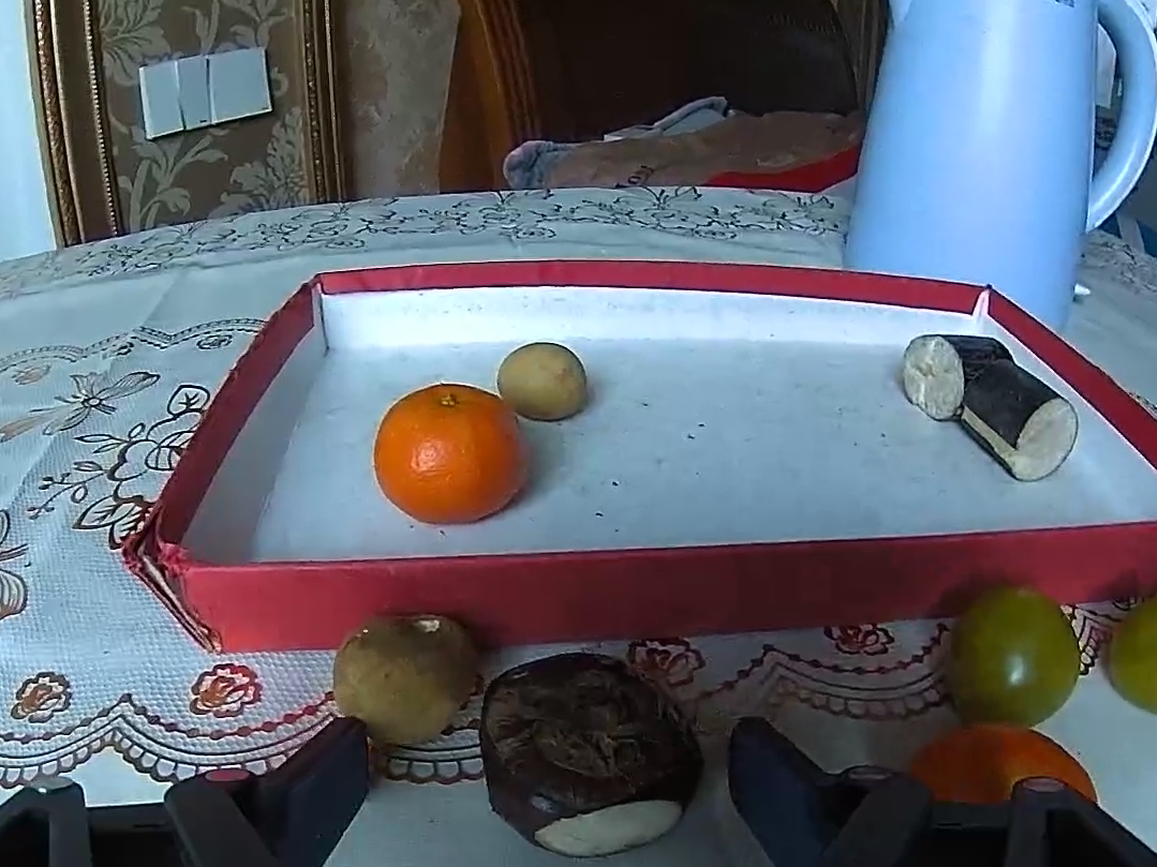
### Can you estimate how wide the small tan round fruit near 542,380 actually is, in millimeters?
around 31 mm

### Depth estimate for the small tan round fruit near 542,380, please. In millimeters, please.
around 270 mm

### What distance separates the red-rimmed tray near 750,473 from the shallow red cardboard tray near 589,594, in millimeters?
around 99 mm

### How far from the camera would you say the red-rimmed tray near 750,473 is, in millimeters?
around 257 mm

